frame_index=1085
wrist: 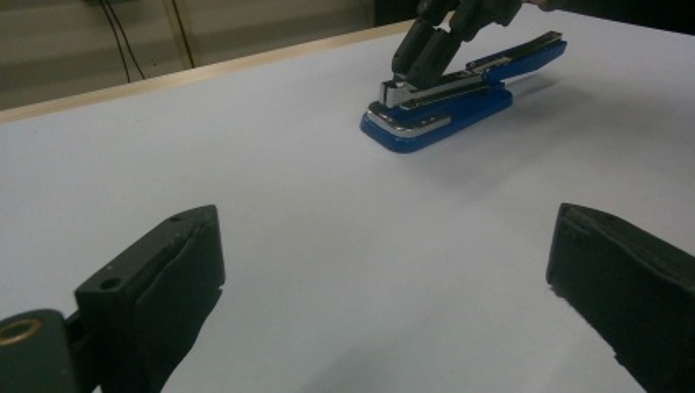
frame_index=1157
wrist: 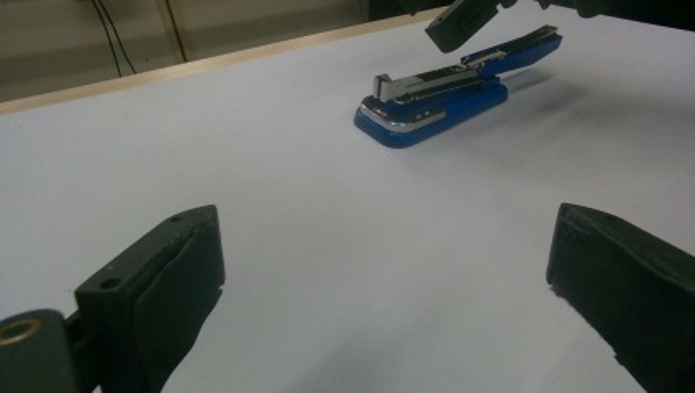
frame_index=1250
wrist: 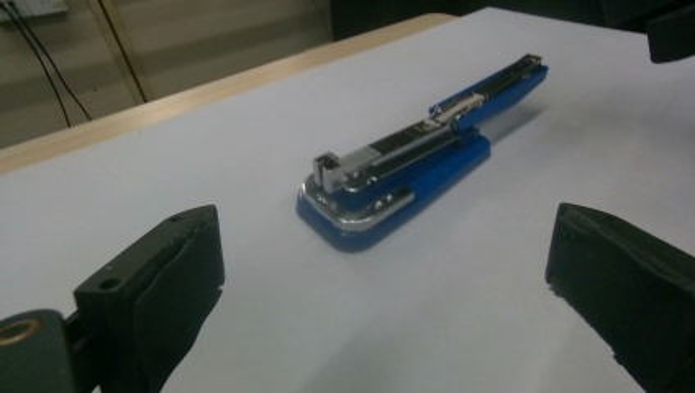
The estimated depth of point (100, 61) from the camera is 113.2cm.
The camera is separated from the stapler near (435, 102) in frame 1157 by 26.8cm.
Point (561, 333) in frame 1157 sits 14.6cm from the camera.
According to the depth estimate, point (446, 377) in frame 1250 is 13.6cm from the camera.
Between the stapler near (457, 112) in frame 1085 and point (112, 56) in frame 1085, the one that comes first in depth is the stapler near (457, 112) in frame 1085.
